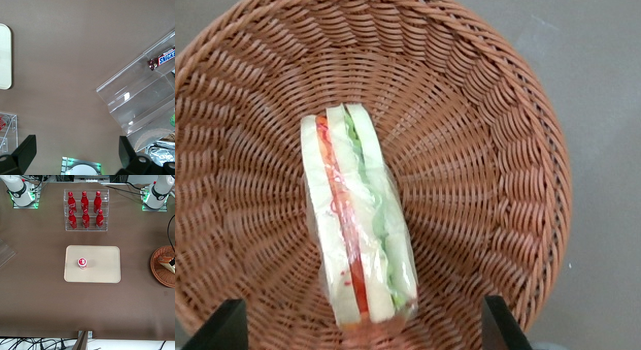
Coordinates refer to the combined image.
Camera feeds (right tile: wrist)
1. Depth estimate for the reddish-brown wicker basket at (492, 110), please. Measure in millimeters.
~284 millimeters.
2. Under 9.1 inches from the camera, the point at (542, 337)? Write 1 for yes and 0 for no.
0
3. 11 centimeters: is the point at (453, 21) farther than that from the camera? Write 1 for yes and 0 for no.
1
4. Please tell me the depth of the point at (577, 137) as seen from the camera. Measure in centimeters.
~31.0 centimeters.
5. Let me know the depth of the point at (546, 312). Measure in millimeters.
~327 millimeters.
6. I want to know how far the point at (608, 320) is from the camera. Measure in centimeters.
~32.6 centimeters.
